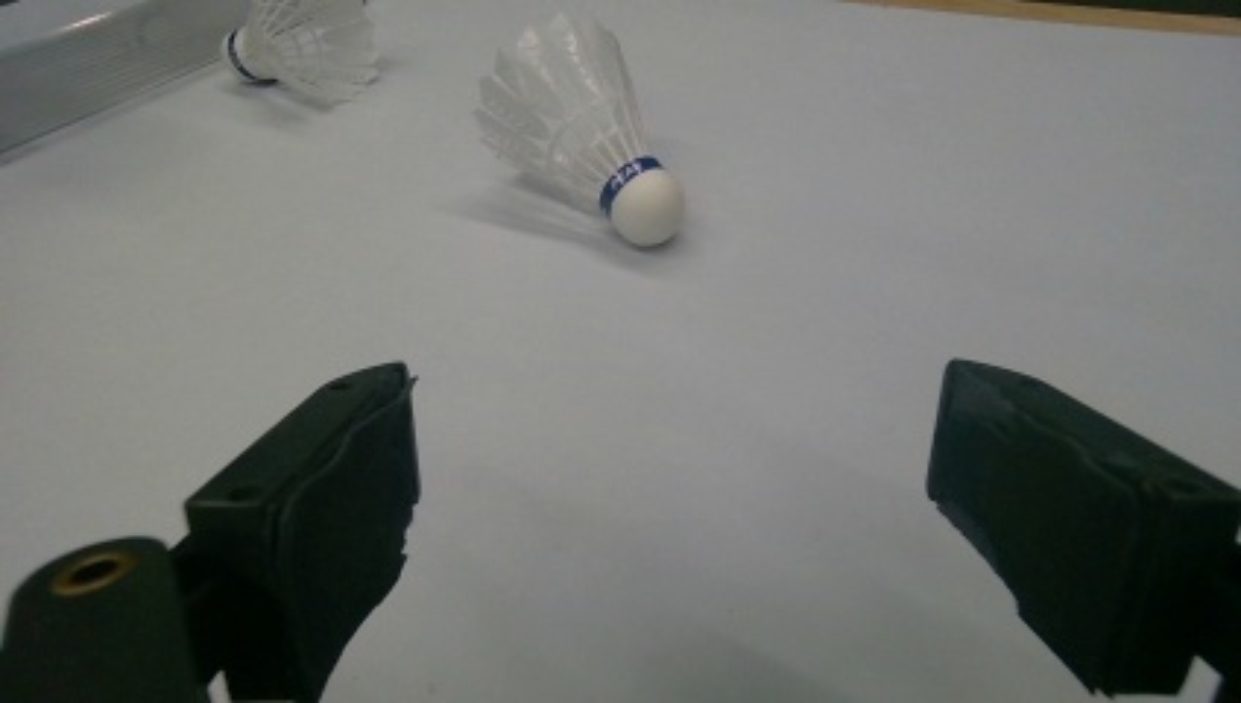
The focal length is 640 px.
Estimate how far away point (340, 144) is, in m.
0.287
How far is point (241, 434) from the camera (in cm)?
17.2
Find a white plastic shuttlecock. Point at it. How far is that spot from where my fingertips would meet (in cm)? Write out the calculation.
Where the fingertips would meet: at (669, 388), depth: about 11.2 cm
White plastic shuttlecock: at (557, 112), depth: about 21.4 cm
Ahead = object depth - fingertip depth = 21.4 - 11.2 = 10.2 cm
Right of the fingertips: about -3.0 cm
Down from the fingertips: about -8.7 cm
Straight-line distance = sqrt(ahead^2 + right^2 + down^2) = sqrt(10.2^2 + (-3.0)^2 + (-8.7)^2) = 13.7 cm
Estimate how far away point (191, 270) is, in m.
0.226
